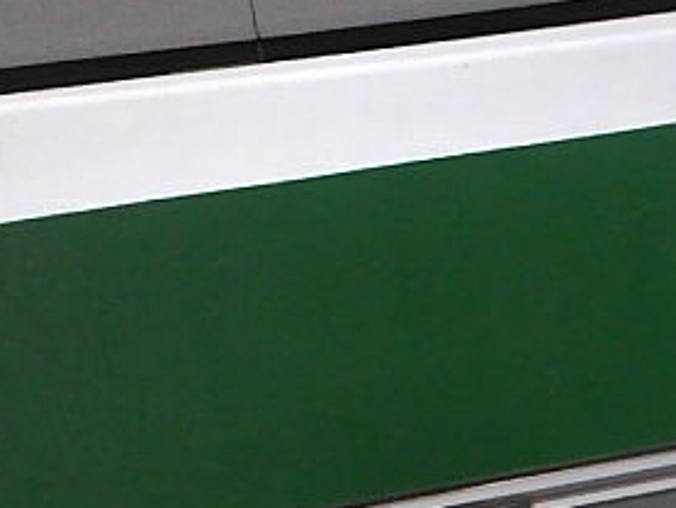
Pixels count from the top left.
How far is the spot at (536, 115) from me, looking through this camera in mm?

576 mm

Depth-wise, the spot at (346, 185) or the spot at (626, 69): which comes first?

The spot at (346, 185)

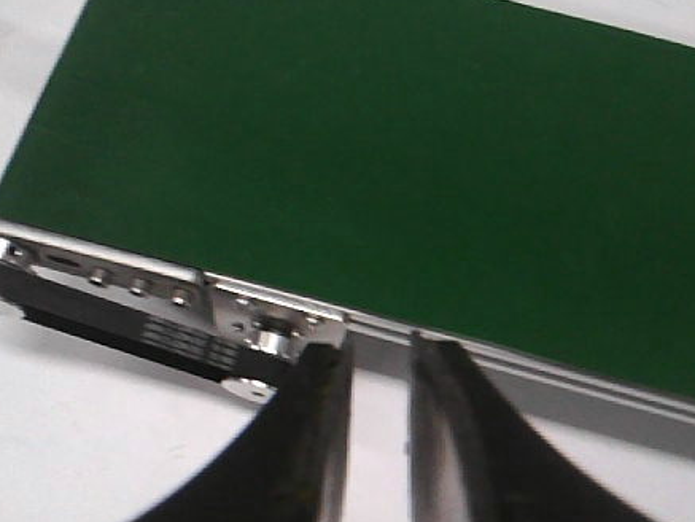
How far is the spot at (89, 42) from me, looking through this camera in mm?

298 mm

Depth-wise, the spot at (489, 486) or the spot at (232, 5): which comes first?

The spot at (489, 486)

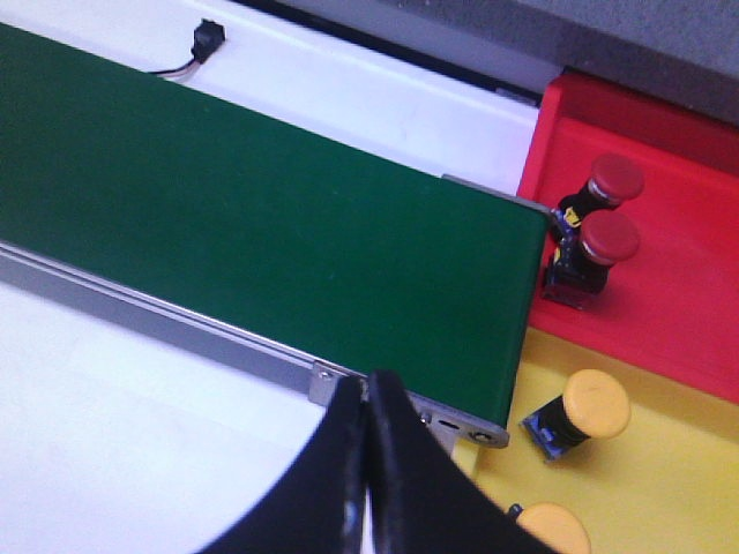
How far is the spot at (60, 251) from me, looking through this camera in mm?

323 mm

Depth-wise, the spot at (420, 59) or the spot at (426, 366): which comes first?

The spot at (426, 366)

